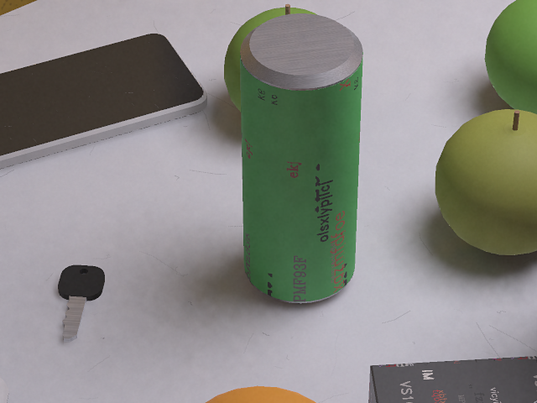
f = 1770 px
**Question:** Estimate depth: pixel [330, 96].
(A) 145.5cm
(B) 74.7cm
**Answer:** B

**Question:** So how far away from us is the key at pixel [79, 295] in this picture?
(A) 83.0cm
(B) 42.3cm
(C) 320.2cm
(D) 163.0cm
**Answer:** A

**Question:** quick q: pixel [370, 33] farther from cam than pixel [166, 288]?
(A) No
(B) Yes
**Answer:** B

**Question:** Which has the larger depth value, the can at pixel [300, 155] or pixel [118, 4]?
(A) the can at pixel [300, 155]
(B) pixel [118, 4]
**Answer:** B

**Question:** For the log: distance between the key at pixel [79, 295] and the can at pixel [300, 155]?
(A) 13.7cm
(B) 8.9cm
**Answer:** A

**Question:** how far away is pixel [152, 201] from the camera in this shot
(A) 588.3cm
(B) 88.5cm
(C) 312.8cm
(D) 166.4cm
**Answer:** B

**Question:** Can you tell how far pixel [272, 190] is from the camera?
(A) 36.5cm
(B) 78.2cm
(C) 114.5cm
(D) 53.4cm
**Answer:** B

